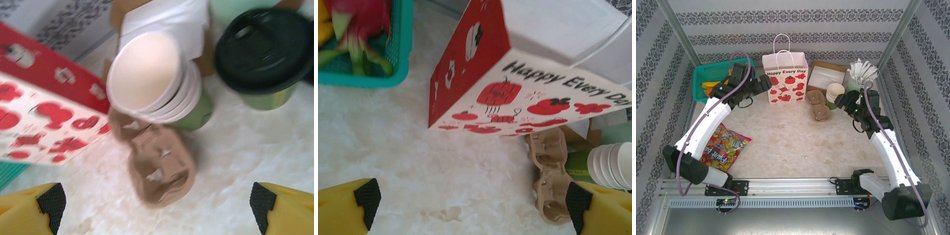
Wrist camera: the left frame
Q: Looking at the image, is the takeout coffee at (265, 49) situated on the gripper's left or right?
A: Hmm, right.
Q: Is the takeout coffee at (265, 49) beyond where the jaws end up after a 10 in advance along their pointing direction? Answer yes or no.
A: No
